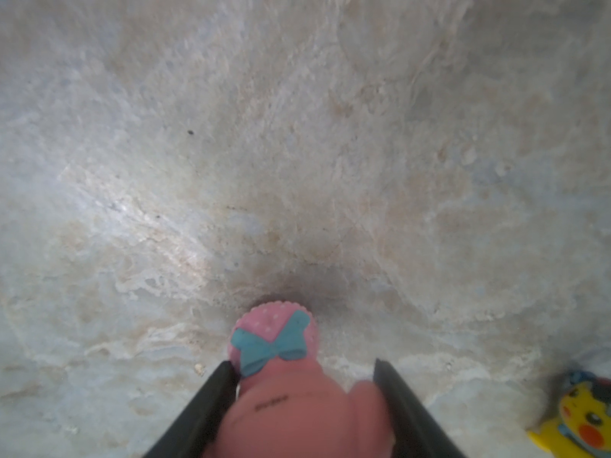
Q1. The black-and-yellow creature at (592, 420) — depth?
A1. 0.124 m

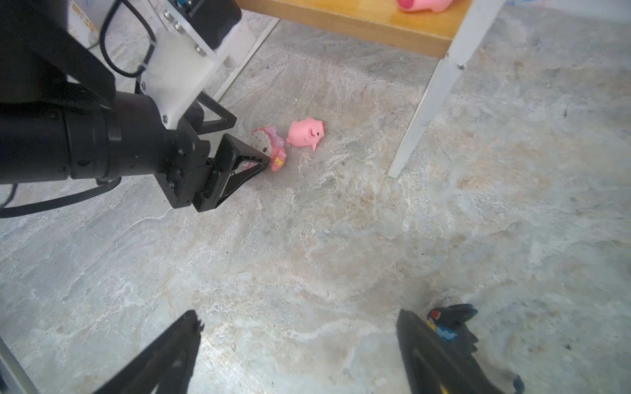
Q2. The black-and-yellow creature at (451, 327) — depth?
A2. 0.175 m

